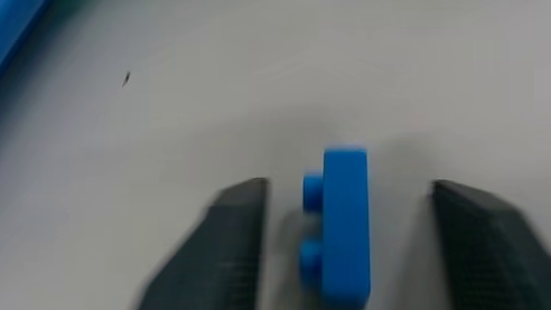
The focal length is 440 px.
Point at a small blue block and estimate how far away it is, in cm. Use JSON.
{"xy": [343, 222], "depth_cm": 9.4}
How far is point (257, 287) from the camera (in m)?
0.09
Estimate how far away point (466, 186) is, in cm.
10.1
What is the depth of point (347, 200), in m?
0.10
